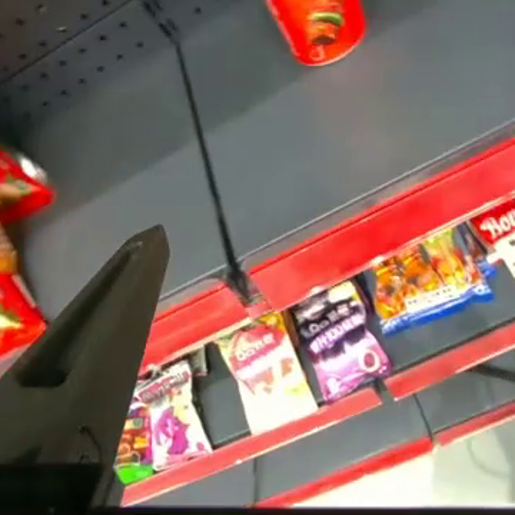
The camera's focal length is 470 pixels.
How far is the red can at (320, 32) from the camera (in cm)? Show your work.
Real size ≈ 6.3 cm
Endpoints: (282, 32), (364, 32)
Size in the image = 364 - 282 = 82 px
Depth = focal length · real size / size in the image = 470 · 6.3 / 82 = 36.1 cm
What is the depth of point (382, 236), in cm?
31.3
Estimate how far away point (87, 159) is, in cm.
44.3
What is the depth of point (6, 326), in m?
0.348
